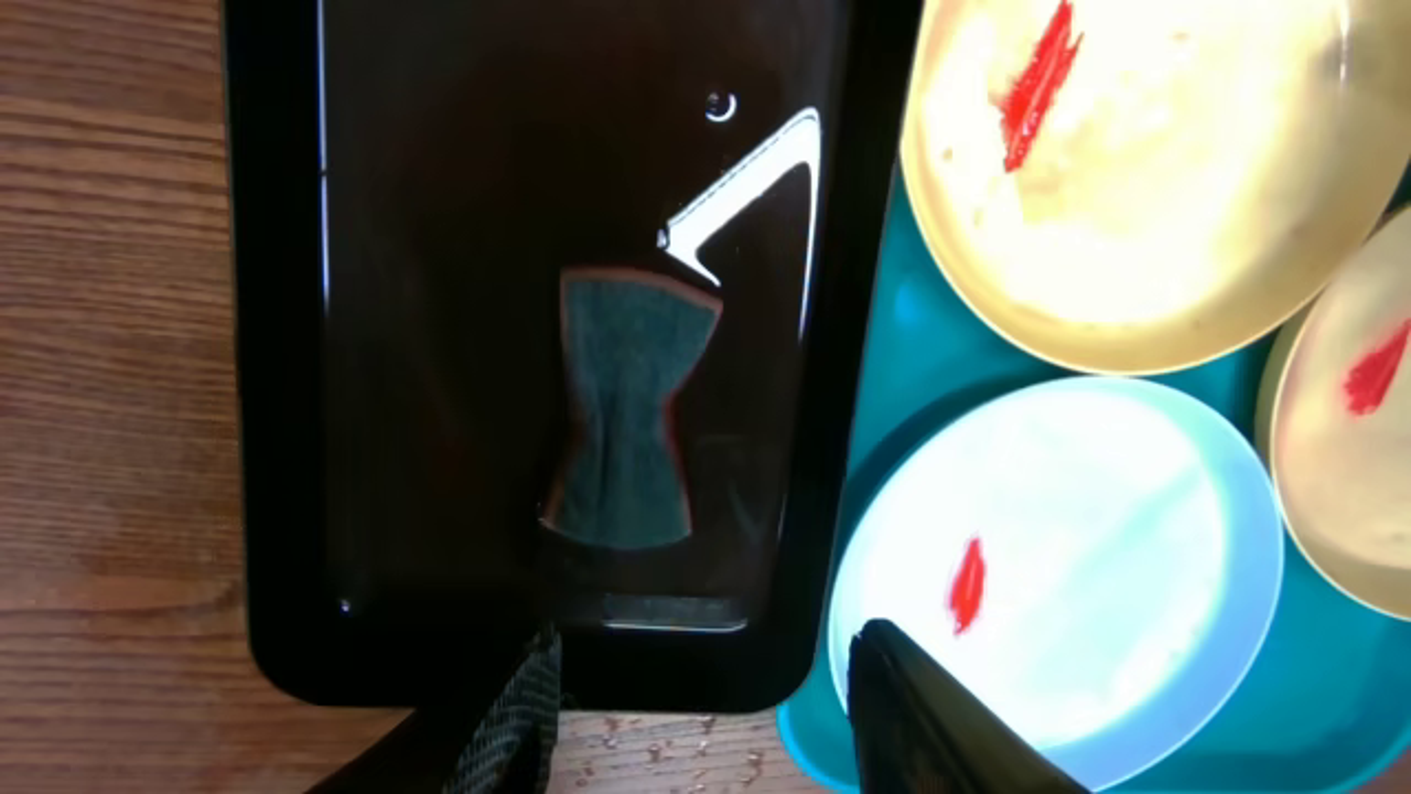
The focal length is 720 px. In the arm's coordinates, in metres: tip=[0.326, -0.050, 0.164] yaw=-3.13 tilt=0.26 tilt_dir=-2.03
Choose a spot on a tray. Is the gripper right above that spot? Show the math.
Tray: pixel (1310, 728)
Where the gripper would land: (652, 402)
Offset right in the image ≈ 0.310 m
Offset up in the image ≈ -0.169 m
Image right, in the arm's axes = (cos(yaw), sin(yaw)) = (cos(-3.13), sin(-3.13)) = (-1.000, -0.012)
Image up, in the arm's axes = (-sin(yaw), cos(yaw)) = (0.012, -1.000)
Move = offset right × image right + offset up × image up = 0.310 × (-1.000, -0.012) + (-0.169) × (0.012, -1.000) = (-0.312, 0.165) m
Goal = tip + move = (0.326, -0.050) + (-0.312, 0.165) = (0.014, 0.115) m
Length of the move = √((-0.312)² + 0.165²) = 0.353 m
Lined up (within 0.02 m)? 0.353 ≥ 0.02, so no
